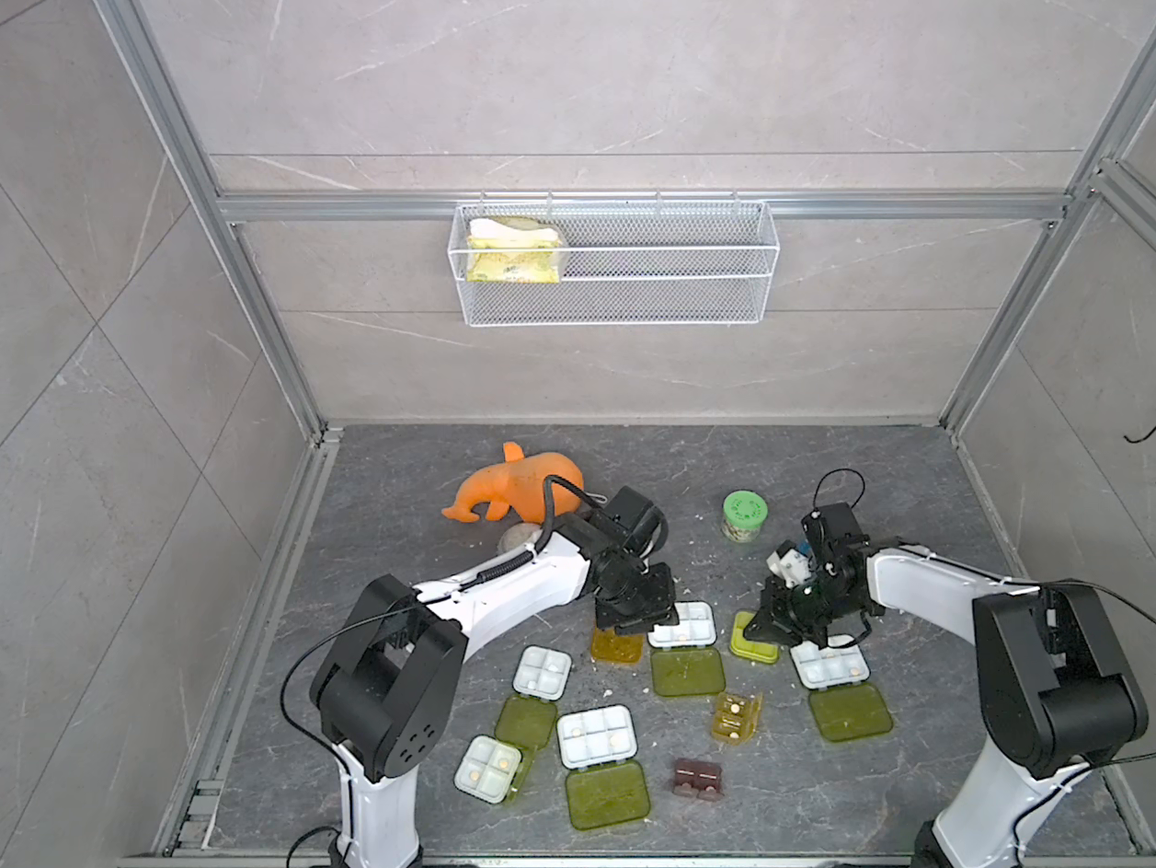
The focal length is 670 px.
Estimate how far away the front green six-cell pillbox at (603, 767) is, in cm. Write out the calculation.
Physical size ≈ 9.0 cm
Endpoints: (568, 775), (638, 759)
Apparent size = √((638 − 568)² + (775 − 759)²) = 72 px
Depth = focal length × physical size ÷ apparent size = 670 × 9.0 ÷ 72 = 83.8 cm
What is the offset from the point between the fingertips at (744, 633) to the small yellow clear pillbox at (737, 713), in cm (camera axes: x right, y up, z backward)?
-2.1, -9.4, 5.2
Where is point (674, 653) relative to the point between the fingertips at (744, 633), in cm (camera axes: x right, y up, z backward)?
-9.8, -2.8, -0.2
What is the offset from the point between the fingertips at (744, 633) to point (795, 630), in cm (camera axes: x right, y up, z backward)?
4.5, 2.5, 9.0
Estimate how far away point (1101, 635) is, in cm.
51.0
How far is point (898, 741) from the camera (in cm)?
86.7
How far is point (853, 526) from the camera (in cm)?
81.0
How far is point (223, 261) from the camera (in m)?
0.98
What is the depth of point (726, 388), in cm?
121.8
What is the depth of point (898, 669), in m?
0.93
